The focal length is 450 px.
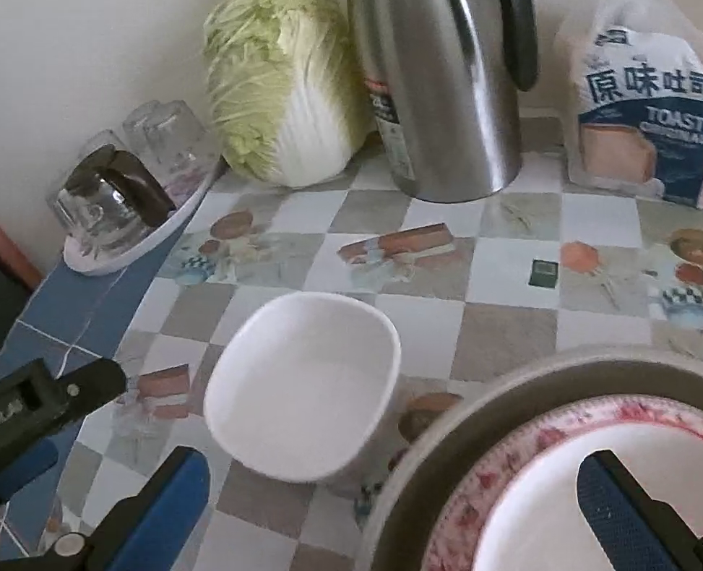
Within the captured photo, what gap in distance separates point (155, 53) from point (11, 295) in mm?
1132

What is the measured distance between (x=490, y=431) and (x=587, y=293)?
0.149 meters

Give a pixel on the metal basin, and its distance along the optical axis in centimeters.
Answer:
(563, 381), 19.0 centimeters

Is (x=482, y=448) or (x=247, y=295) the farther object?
(x=247, y=295)

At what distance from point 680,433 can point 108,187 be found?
559mm

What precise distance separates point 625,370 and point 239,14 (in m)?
0.372

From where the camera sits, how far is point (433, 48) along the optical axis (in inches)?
11.20

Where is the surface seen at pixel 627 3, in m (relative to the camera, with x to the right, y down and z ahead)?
(0.191, -0.210, 0.226)

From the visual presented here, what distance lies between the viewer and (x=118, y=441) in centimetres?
32.4

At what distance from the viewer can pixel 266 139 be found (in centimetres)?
37.5

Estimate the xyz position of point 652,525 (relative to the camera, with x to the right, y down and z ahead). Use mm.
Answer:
(58, 46, 62)

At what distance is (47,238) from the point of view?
1.086m

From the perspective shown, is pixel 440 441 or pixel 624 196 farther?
pixel 624 196

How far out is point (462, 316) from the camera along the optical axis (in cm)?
30.1

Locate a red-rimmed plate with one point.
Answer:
[534, 541]

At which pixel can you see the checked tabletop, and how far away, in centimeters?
(512,332), 28.1 centimeters

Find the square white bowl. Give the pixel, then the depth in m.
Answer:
(305, 384), 0.303 m

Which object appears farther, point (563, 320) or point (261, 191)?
point (261, 191)

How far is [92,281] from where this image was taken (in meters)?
0.492

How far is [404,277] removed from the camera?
338 mm

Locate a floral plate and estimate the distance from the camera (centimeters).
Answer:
(454, 541), 16.6 centimeters

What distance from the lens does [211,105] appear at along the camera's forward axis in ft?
1.205

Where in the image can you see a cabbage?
(279, 77)
